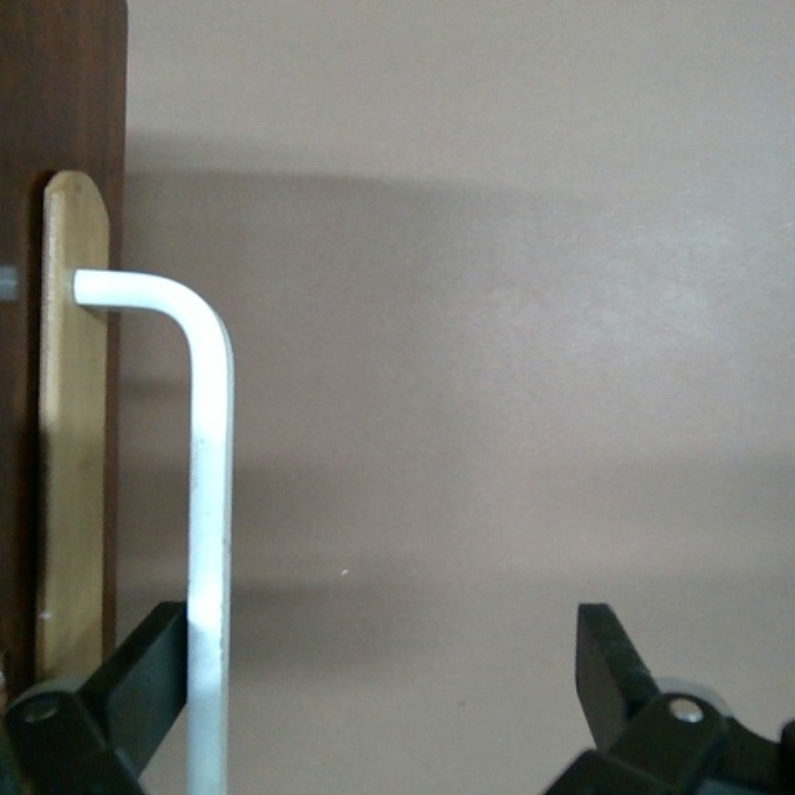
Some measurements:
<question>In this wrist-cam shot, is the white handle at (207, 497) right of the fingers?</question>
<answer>No.</answer>
